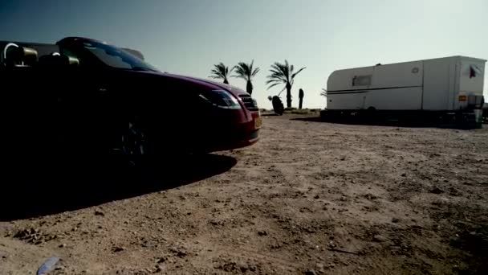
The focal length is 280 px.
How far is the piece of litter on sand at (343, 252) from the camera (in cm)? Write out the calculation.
Edges: (328, 248), (358, 254)
Actual span ≈ 19.4 cm
Span in pixels = √((358 - 328)² + (254 - 248)²) = 31 px
Depth = focal length × actual span / span in pixels = 280 × 19.4 / 31 = 175.2 cm
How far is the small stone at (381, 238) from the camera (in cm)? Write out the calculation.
Edges: (372, 236), (387, 240)
Actual span ≈ 10.5 cm
Span in pixels = √((387 - 372)² + (240 - 236)²) = 16 px
Depth = focal length × actual span / span in pixels = 280 × 10.5 / 16 = 183.8 cm
